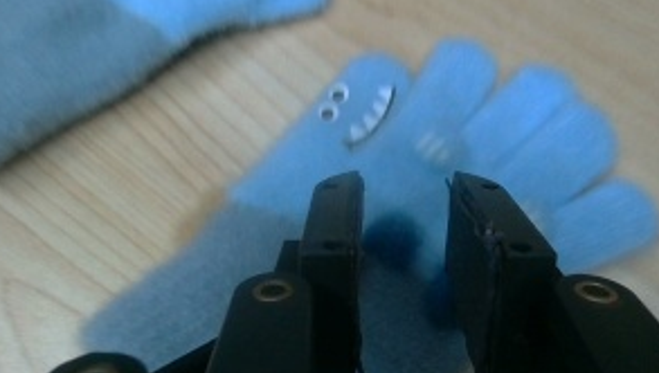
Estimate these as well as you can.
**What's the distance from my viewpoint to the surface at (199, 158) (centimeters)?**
13.5 cm

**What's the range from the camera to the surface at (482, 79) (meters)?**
0.128 m

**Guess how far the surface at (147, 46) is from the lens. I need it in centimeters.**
13.5 cm

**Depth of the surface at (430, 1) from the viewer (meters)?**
0.159 m

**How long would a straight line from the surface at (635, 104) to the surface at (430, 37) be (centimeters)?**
6.4 cm

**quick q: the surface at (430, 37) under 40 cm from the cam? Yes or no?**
yes

